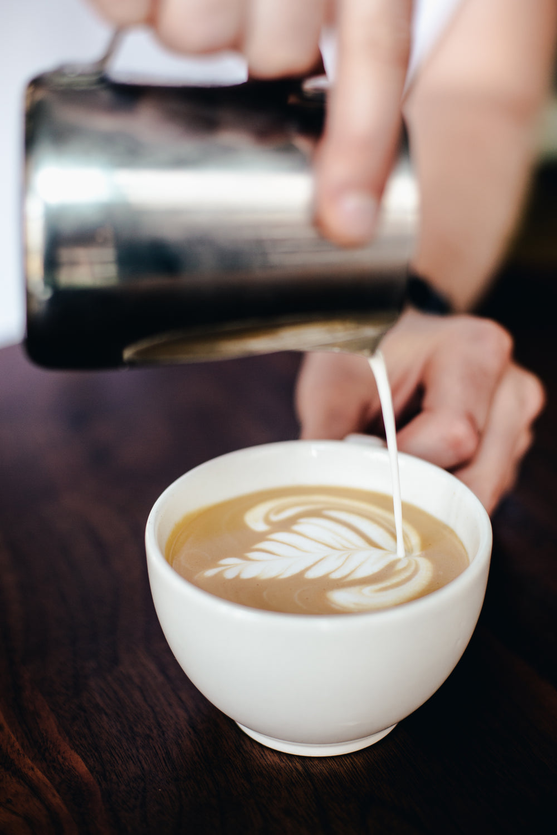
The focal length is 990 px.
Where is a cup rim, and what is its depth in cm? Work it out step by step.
Position in the image: (308, 615)
Endpoints: (145, 543), (488, 548)
Span in the image = sqrt((488 - 145)^2 + (548 - 543)^2) = 343 px
Physical span ≈ 10.8 cm
Depth = focal length * physical span / span in the image = 990 * 10.8 / 343 = 31.2 cm
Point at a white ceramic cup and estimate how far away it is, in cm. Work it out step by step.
Position in the image: (318, 651)
Endpoints: (158, 614), (481, 604)
Span in the image = sqrt((481 - 158)^2 + (614 - 604)^2) = 323 px
Physical span ≈ 10.1 cm
Depth = focal length * physical span / span in the image = 990 * 10.1 / 323 = 31.0 cm
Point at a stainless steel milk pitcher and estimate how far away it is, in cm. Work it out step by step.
Position in the image: (191, 225)
Endpoints: (28, 191), (405, 271)
Span in the image = sqrt((405 - 28)^2 + (271 - 191)^2) = 385 px
Physical span ≈ 12.0 cm
Depth = focal length * physical span / span in the image = 990 * 12.0 / 385 = 30.9 cm
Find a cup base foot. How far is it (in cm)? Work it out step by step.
Position in the image: (311, 747)
Endpoints: (237, 724), (385, 736)
Span in the image = sqrt((385 - 237)^2 + (736 - 724)^2) = 148 px
Physical span ≈ 4.8 cm
Depth = focal length * physical span / span in the image = 990 * 4.8 / 148 = 32.1 cm
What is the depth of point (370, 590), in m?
0.353
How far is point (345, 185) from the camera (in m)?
0.307
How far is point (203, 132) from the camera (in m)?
0.308
